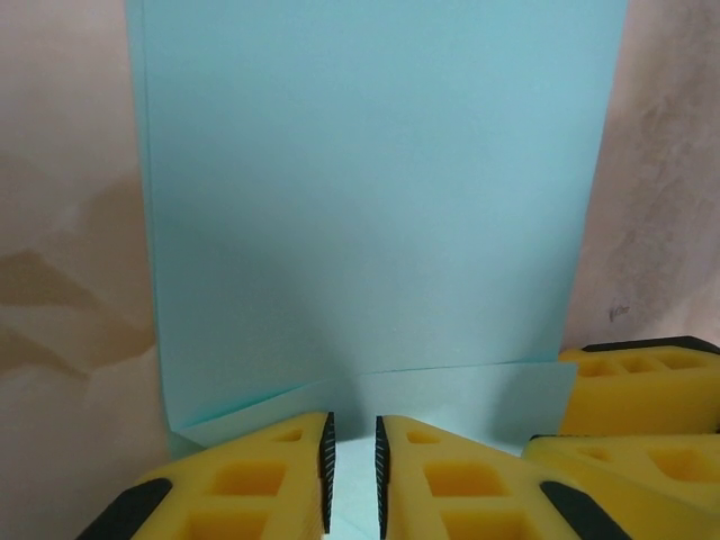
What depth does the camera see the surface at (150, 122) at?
It's 62 millimetres away.

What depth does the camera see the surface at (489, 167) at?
It's 104 millimetres away.

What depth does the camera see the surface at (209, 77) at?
It's 65 millimetres away.

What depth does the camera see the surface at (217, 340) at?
It's 76 millimetres away.

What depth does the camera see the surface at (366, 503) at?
It's 108 millimetres away.

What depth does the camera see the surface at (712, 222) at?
It's 196 millimetres away.

